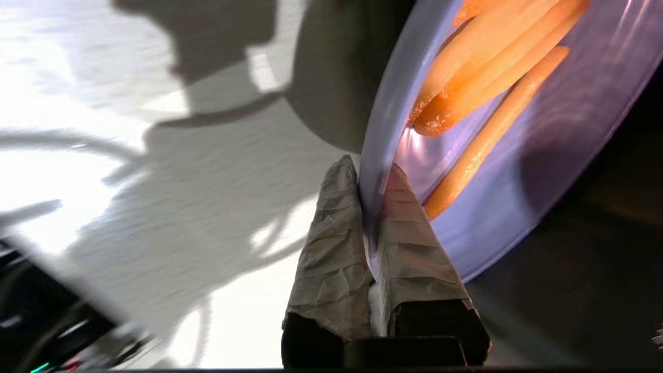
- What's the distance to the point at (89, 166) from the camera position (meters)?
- Maybe 0.149 meters.
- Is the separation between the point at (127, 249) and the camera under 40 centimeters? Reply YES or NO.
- YES.
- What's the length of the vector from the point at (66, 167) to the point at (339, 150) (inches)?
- About 5.5 inches.
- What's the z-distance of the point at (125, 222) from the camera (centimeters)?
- It's roughly 16.8 centimeters from the lens.
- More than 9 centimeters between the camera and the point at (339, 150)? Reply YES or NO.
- YES.
